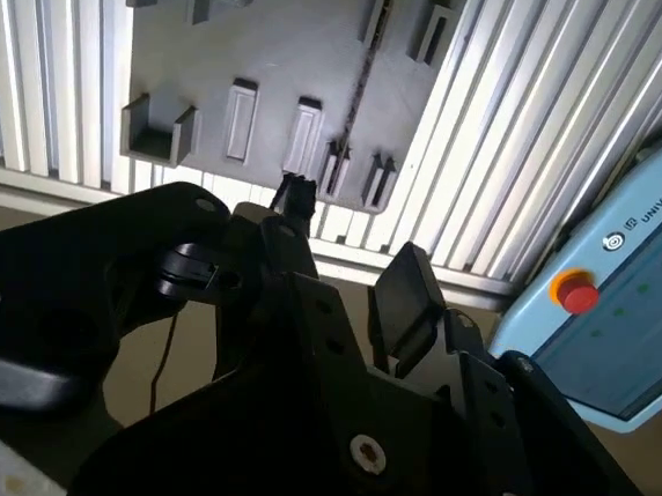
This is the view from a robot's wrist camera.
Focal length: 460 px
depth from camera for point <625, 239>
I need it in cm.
35.3 cm
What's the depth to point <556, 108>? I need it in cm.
33.8 cm
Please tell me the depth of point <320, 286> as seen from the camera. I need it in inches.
3.6 in
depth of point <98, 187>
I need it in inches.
14.6 in
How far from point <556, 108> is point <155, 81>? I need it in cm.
29.1 cm
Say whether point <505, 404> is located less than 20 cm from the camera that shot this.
yep
